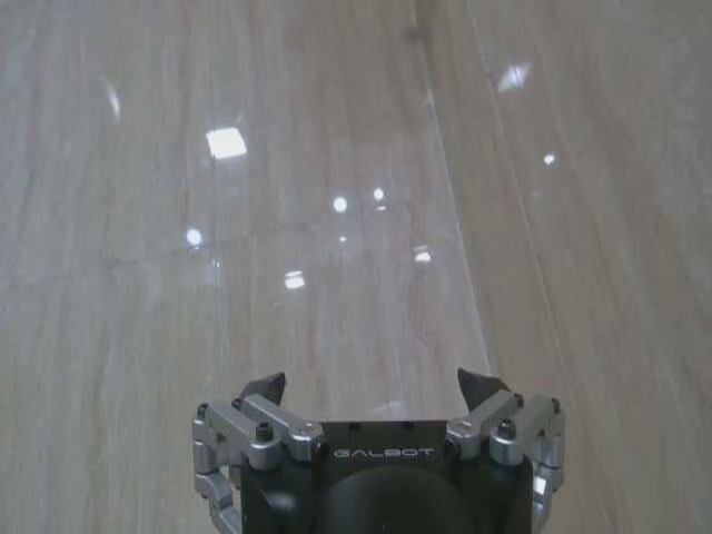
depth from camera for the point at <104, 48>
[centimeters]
76.4cm, roughly.
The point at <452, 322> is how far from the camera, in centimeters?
The point at <452, 322> sits about 65.0cm away.
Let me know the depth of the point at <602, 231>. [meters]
That's 0.317m.
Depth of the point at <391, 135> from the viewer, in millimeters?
The point at <391, 135> sits about 714mm away.
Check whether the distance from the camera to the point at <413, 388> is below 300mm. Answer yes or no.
No
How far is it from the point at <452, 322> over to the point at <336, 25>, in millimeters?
521mm
